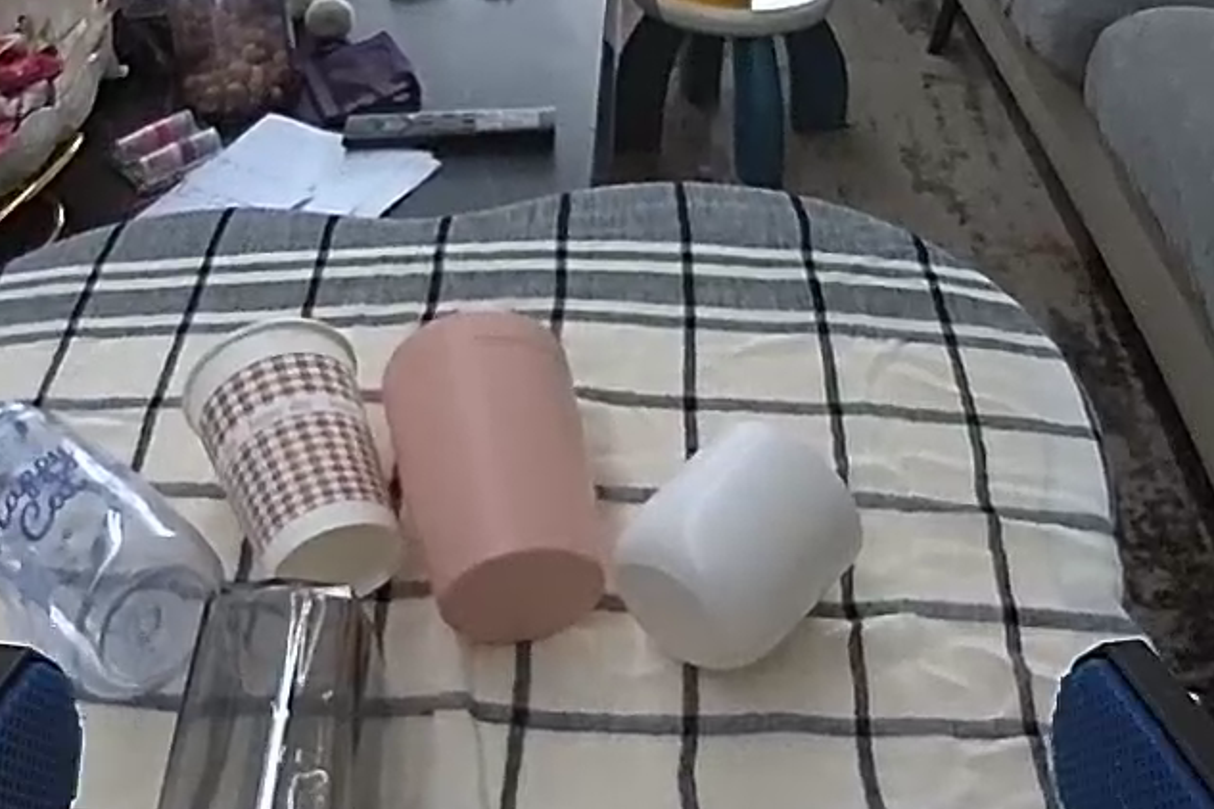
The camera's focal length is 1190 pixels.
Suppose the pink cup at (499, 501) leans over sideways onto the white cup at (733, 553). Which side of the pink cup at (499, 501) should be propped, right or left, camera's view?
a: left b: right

b

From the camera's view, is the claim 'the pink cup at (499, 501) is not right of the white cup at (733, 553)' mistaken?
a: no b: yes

a

